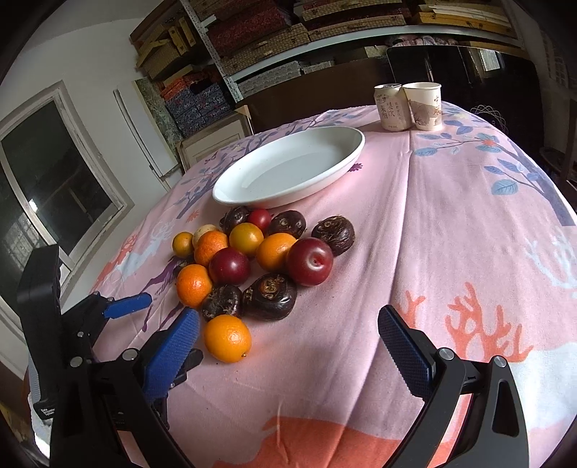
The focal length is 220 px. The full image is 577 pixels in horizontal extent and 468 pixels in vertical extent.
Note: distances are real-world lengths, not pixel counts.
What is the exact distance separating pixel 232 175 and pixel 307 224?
222 mm

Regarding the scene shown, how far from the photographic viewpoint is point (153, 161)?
1.271m

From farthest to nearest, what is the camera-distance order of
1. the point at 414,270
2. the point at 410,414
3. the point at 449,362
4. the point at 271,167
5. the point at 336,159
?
the point at 271,167 → the point at 336,159 → the point at 414,270 → the point at 410,414 → the point at 449,362

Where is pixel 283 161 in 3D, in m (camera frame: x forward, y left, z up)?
(0.398, 0.013, 0.158)

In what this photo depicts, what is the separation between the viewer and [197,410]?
124 millimetres

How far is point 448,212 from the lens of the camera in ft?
0.552

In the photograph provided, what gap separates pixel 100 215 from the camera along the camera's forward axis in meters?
1.033

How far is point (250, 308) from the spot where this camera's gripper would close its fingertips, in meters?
0.051

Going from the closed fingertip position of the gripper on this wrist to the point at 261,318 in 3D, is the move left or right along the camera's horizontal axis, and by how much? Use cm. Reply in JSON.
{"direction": "left", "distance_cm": 2.5}

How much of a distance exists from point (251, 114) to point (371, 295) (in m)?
1.339

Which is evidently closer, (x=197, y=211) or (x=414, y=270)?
(x=414, y=270)

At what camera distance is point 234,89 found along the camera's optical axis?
1.086 meters

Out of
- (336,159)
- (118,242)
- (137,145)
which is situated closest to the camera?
(336,159)

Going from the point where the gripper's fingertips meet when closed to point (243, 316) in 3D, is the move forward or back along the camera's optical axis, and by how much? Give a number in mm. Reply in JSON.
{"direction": "forward", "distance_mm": 54}

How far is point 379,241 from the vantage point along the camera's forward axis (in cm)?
18.4

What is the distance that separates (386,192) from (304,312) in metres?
0.160

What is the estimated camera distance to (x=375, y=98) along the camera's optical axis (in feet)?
1.055

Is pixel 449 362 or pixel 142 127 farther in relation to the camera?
pixel 142 127

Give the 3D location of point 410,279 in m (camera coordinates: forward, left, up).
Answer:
(0.145, -0.088, -0.025)

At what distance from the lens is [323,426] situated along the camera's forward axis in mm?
95

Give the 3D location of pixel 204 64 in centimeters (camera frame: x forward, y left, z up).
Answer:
(123.7, 68.9, 145.4)

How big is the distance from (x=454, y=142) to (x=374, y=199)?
0.184 m

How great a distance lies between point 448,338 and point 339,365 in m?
0.072

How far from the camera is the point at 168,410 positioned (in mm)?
129

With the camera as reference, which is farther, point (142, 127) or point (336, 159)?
point (142, 127)

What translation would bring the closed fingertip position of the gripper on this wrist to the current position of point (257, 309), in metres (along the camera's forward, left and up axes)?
(0.034, 0.026, -0.012)

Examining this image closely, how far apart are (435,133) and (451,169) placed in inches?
5.26
